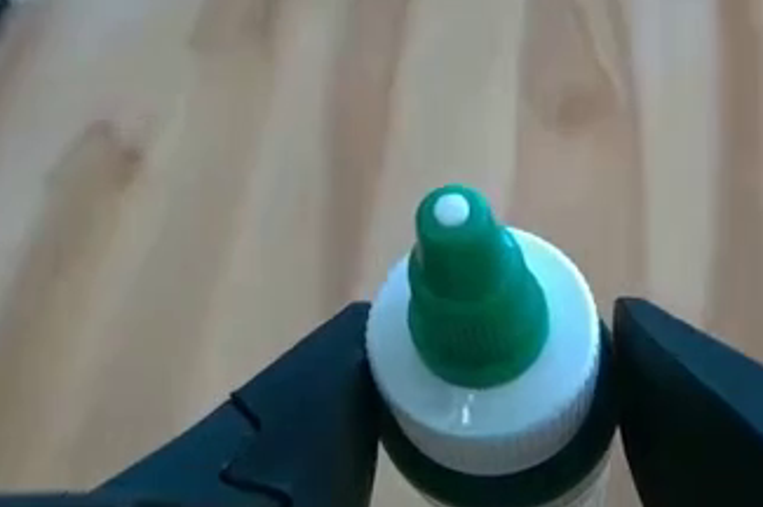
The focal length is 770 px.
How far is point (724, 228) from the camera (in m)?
0.227
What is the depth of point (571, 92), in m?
0.264
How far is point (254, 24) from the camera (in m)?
0.311
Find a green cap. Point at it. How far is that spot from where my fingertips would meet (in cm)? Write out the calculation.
Where the fingertips would meet: pixel (514, 344), depth ~ 10.9 cm
Green cap: pixel (477, 308), depth ~ 8.1 cm
Ahead = object depth - fingertip depth = 8.1 - 10.9 = -2.8 cm
Right of the fingertips ~ -0.7 cm
Down from the fingertips ~ -0.9 cm
Total distance = sqrt(ahead**2 + right**2 + down**2) = sqrt((-2.8)**2 + (-0.7)**2 + (-0.9)**2) = 3.0 cm
